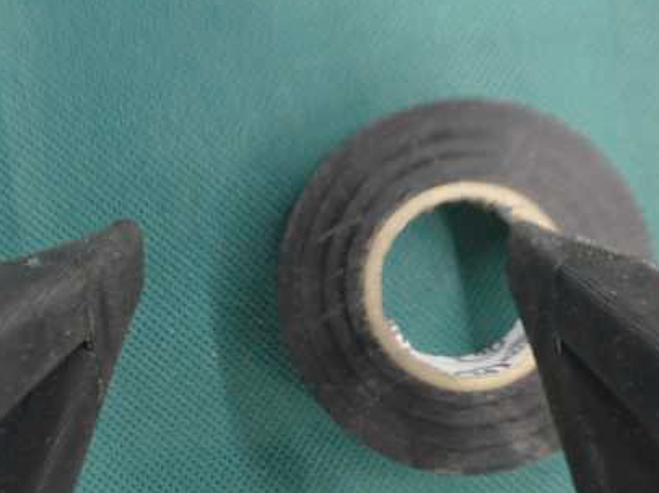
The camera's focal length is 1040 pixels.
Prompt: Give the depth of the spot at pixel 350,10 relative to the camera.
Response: 0.199 m

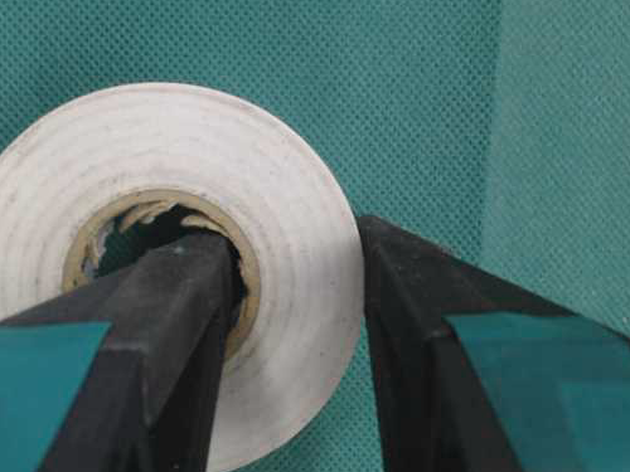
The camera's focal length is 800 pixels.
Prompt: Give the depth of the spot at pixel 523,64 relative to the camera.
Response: 0.158 m

